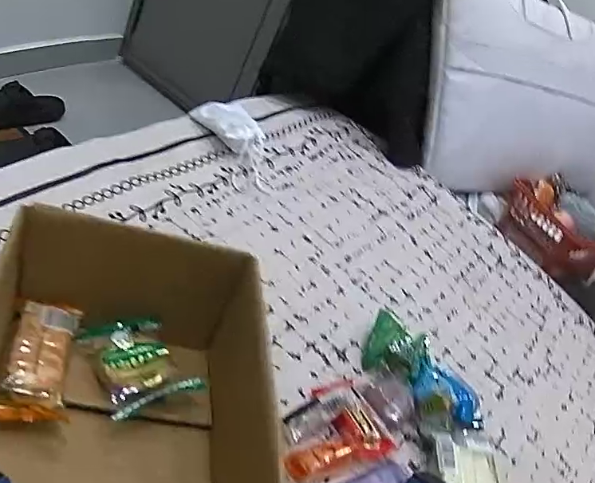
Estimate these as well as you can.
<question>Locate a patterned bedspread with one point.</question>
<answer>(376, 218)</answer>
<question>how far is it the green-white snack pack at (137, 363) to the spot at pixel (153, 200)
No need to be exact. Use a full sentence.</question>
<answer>Going straight from the green-white snack pack at (137, 363) to the spot at pixel (153, 200) covers 211 millimetres.</answer>
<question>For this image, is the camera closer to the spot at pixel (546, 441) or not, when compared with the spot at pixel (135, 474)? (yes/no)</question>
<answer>No</answer>
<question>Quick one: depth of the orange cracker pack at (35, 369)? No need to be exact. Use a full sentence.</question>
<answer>The z-distance from the camera to the orange cracker pack at (35, 369) is 322 millimetres.</answer>
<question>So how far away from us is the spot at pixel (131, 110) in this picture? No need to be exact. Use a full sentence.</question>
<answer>The spot at pixel (131, 110) has a depth from the camera of 1553 millimetres.</answer>
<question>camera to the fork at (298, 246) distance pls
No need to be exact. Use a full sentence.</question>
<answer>I don't see the fork anywhere in the frame.</answer>
